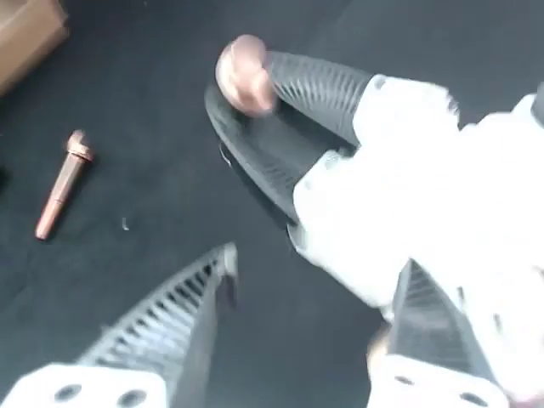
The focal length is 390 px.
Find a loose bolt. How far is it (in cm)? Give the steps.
Position in the image: (62, 182)
Edges: (47, 238), (83, 139)
Size in the image = √((83 - 47)² + (238 - 139)²) = 105 px
Actual size ≈ 7.8 cm
Distance from the camera = focal length × actual size / size in the image = 390 × 7.8 / 105 = 29.0 cm
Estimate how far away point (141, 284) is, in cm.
27.6
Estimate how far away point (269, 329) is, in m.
0.281
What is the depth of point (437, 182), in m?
0.134
